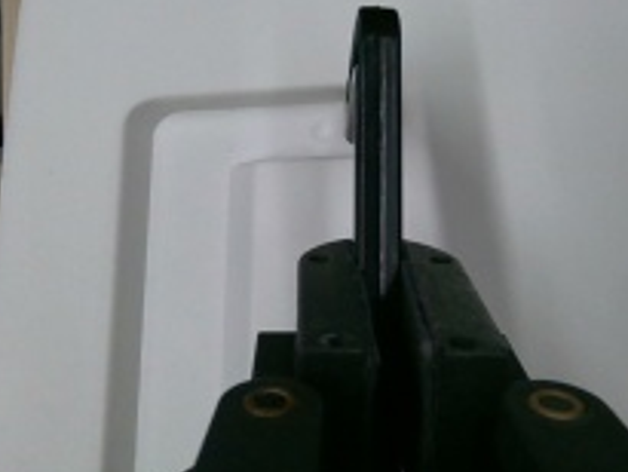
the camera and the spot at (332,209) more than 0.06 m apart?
yes

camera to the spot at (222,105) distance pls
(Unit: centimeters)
15.2 cm, roughly.

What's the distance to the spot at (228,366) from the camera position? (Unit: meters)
Looks like 0.136 m.

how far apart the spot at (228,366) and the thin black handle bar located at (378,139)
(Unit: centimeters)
Best guess: 6.3 cm.

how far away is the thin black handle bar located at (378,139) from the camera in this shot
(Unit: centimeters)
9.6 cm or so.

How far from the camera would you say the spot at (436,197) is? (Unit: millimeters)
It's about 133 mm away.

